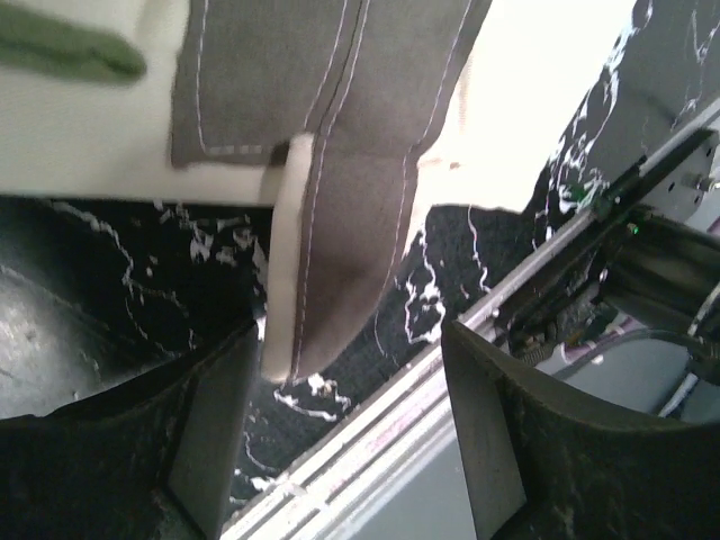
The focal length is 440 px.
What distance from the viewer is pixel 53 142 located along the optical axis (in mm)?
88

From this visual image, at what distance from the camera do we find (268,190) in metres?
0.127

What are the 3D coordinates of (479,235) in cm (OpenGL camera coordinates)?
(5.9, 1.8, -20.2)

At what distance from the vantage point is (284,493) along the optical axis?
0.210 m

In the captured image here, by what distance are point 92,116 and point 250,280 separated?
6.6cm

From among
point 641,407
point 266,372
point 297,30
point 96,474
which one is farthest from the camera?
point 641,407

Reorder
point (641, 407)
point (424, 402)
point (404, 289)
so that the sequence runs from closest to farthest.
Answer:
point (404, 289) → point (424, 402) → point (641, 407)

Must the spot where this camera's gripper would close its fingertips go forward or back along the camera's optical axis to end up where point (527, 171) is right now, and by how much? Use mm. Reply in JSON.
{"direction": "forward", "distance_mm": 33}

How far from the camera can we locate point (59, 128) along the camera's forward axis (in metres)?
0.087

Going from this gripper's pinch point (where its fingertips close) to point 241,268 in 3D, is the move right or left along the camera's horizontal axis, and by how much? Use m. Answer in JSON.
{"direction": "left", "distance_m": 0.034}

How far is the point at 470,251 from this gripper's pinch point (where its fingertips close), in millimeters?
83

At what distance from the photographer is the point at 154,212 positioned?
0.115 m

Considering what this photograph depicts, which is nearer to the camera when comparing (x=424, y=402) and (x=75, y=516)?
(x=75, y=516)

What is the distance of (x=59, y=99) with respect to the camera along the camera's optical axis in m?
0.085

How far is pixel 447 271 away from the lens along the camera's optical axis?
20.0 centimetres

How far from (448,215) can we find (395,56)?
0.078m

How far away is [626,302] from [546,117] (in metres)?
0.147

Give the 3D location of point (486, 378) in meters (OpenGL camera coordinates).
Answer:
(0.031, -0.024, -0.100)

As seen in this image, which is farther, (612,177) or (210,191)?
(612,177)

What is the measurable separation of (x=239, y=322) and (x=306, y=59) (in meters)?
0.079

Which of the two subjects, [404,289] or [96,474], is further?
[404,289]

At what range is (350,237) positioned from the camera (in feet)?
0.449

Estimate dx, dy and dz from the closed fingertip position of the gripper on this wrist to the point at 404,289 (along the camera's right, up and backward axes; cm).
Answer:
(2.3, 1.2, -3.9)

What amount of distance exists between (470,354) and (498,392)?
0.90 inches

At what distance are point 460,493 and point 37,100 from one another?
0.350m

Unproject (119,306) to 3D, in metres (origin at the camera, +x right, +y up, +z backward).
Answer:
(-0.065, -0.009, -0.122)

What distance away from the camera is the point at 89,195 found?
102mm
